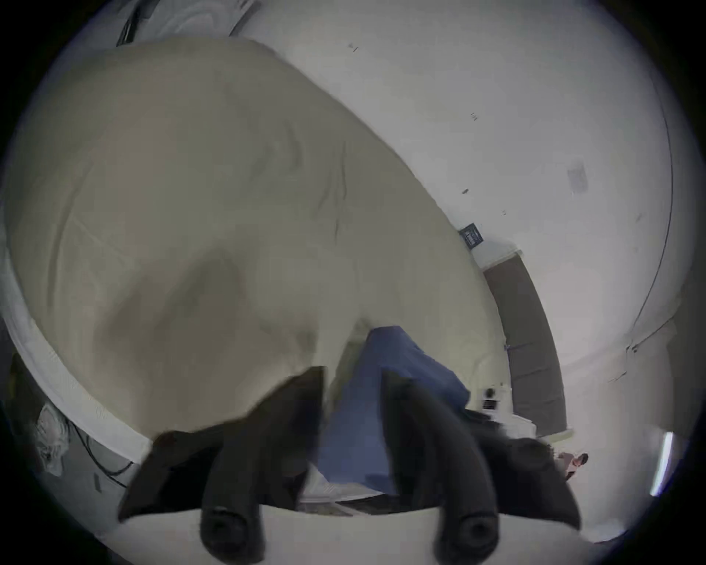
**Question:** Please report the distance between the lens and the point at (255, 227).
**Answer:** Around 19.5 centimeters

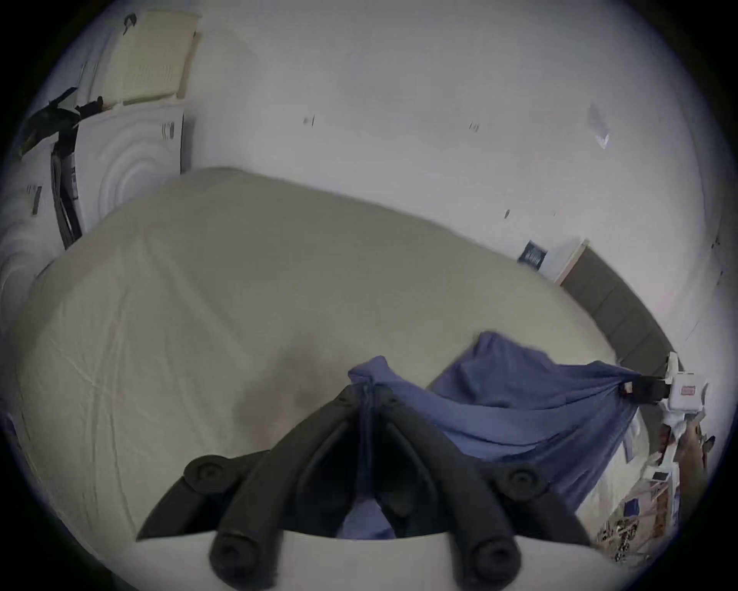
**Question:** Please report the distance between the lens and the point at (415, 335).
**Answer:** Around 36.5 centimeters

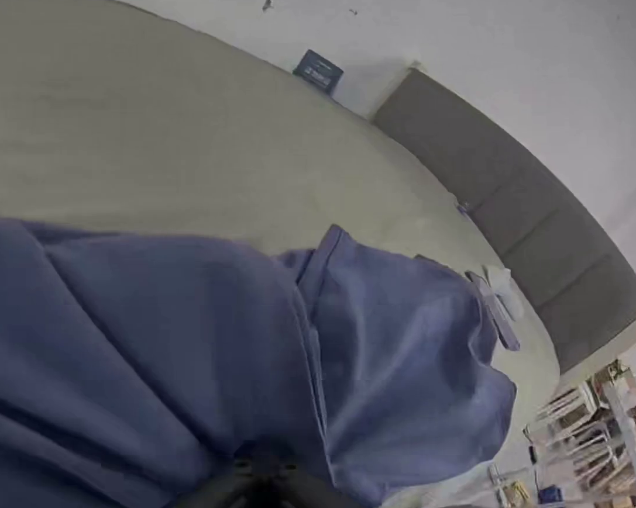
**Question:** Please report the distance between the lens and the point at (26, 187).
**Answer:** Around 13.0 centimeters

